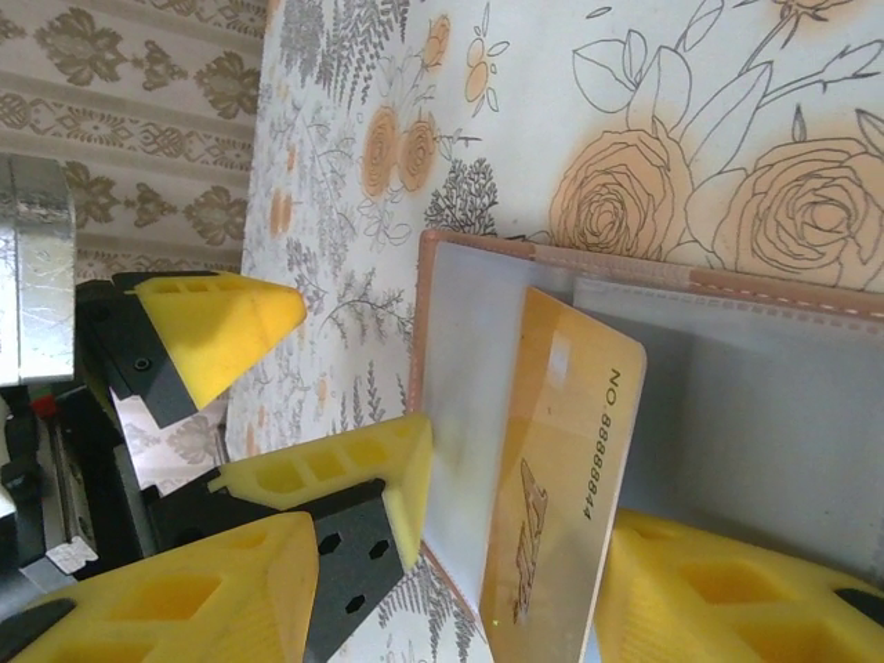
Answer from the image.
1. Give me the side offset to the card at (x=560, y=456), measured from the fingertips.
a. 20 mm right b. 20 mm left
a
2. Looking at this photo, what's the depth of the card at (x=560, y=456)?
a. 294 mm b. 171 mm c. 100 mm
c
